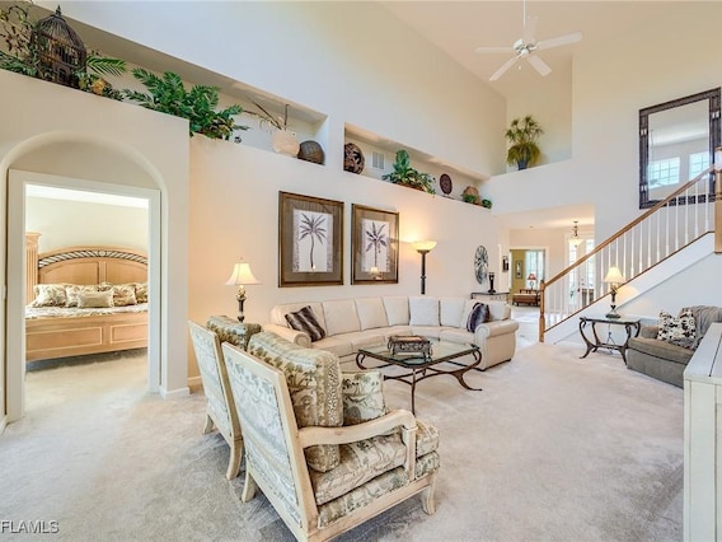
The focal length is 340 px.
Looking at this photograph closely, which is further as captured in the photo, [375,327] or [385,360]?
[375,327]

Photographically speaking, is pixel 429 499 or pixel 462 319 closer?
pixel 429 499

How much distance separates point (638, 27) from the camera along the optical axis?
5829mm

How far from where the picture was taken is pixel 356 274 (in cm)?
535

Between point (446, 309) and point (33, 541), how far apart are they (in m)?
4.62

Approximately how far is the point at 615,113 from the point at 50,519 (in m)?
8.82

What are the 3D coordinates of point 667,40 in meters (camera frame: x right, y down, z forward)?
(5.34, -4.00, 5.55)

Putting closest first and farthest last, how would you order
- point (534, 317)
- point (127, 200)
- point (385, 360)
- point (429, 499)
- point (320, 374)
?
point (320, 374), point (429, 499), point (385, 360), point (127, 200), point (534, 317)

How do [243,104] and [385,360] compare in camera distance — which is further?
[243,104]

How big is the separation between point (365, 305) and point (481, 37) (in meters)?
5.65

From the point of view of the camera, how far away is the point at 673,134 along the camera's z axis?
18.1 ft

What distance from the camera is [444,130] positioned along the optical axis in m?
6.84

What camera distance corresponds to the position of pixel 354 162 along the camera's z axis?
5.30 meters

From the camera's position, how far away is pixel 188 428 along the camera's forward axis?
109 inches

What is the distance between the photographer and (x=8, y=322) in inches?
112

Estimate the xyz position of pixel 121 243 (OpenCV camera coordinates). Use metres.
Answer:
(-4.19, -0.48, 6.14)

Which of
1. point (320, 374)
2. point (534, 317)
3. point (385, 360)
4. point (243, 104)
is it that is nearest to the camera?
point (320, 374)

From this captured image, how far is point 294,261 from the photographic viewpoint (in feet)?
15.2

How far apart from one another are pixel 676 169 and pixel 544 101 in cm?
344

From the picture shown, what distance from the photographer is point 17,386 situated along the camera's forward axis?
292cm

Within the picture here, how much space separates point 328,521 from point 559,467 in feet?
5.32

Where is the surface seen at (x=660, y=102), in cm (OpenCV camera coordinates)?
(528, -296, 564)

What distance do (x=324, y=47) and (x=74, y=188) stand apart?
3723 mm
